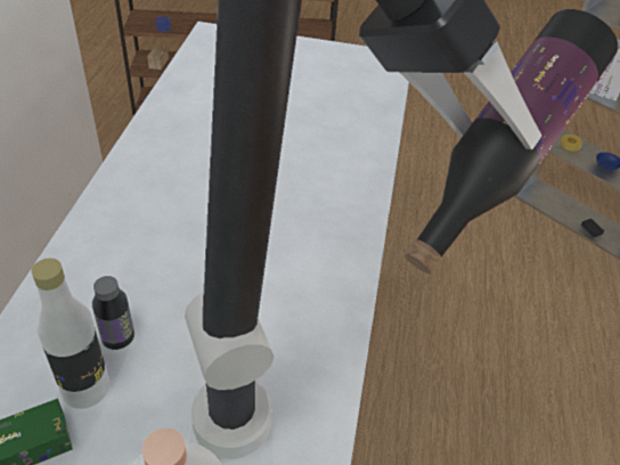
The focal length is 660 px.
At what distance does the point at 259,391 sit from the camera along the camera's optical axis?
821 millimetres

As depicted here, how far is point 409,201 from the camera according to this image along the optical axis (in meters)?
2.379

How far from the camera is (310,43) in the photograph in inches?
57.94

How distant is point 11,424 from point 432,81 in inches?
23.90

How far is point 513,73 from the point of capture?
0.645 m

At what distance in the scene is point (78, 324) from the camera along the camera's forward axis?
732 mm

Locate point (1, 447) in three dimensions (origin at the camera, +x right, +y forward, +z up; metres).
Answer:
(-0.346, 0.751, -0.240)

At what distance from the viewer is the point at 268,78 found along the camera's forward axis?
451mm

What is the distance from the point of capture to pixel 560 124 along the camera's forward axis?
2.060 ft

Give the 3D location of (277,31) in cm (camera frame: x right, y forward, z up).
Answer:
(-2.1, 42.8, 13.4)

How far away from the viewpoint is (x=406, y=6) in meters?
0.531
